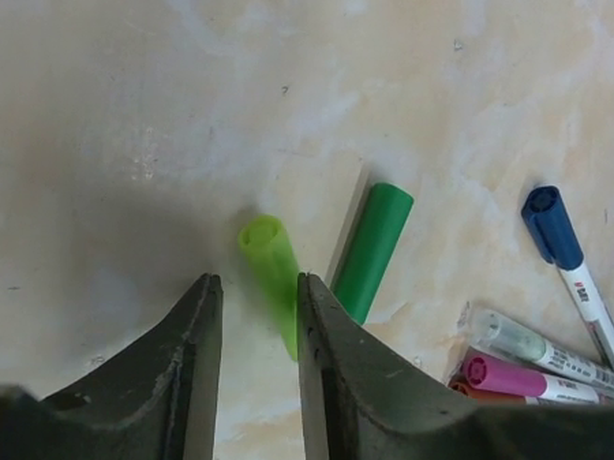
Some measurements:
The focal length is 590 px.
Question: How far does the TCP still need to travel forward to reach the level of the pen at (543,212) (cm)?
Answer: ~5.5 centimeters.

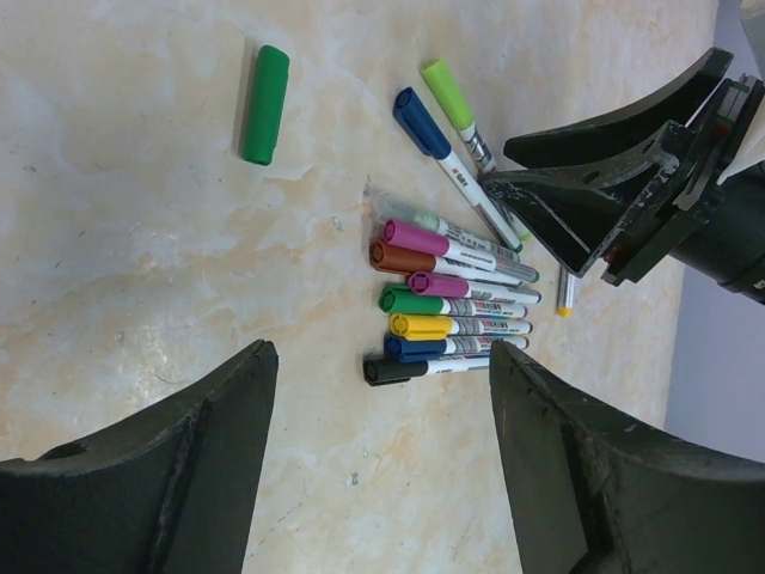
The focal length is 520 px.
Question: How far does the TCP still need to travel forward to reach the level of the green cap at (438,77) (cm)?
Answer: ~16.7 centimeters.

